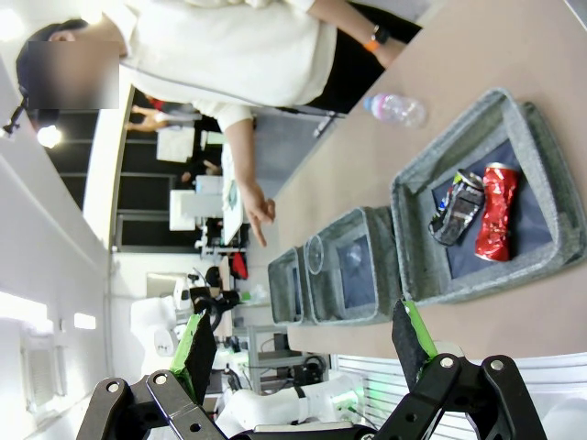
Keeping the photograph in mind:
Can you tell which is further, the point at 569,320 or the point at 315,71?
the point at 315,71

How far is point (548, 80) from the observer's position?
1.043 feet

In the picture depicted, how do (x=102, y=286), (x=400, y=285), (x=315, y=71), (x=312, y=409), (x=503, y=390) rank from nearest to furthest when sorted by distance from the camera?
(x=503, y=390)
(x=400, y=285)
(x=315, y=71)
(x=312, y=409)
(x=102, y=286)

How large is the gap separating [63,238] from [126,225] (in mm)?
3005

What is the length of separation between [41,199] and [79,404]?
2.33 meters

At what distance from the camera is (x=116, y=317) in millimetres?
5503

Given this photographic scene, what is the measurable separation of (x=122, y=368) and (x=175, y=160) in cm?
424.8

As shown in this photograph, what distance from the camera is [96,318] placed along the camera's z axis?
446.6 centimetres

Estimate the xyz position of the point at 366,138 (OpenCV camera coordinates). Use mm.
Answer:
(175, -205, 754)

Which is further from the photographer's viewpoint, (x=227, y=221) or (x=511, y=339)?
(x=227, y=221)

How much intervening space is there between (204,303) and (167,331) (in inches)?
5.15

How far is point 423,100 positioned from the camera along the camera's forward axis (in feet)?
1.85

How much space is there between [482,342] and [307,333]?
68.7 cm

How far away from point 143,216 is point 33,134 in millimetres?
4174

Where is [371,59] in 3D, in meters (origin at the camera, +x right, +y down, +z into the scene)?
(0.212, -0.447, 0.806)

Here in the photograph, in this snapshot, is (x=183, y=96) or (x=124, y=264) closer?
(x=183, y=96)

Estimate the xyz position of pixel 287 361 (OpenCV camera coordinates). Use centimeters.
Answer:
(-2.8, 103.0, 244.7)

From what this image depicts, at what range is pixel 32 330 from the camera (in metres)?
2.15

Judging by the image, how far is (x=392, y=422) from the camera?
7.5cm

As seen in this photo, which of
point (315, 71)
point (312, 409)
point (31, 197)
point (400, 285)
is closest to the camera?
point (400, 285)

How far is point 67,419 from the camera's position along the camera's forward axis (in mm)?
2419

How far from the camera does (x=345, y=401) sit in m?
0.97

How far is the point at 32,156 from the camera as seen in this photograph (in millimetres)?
2264
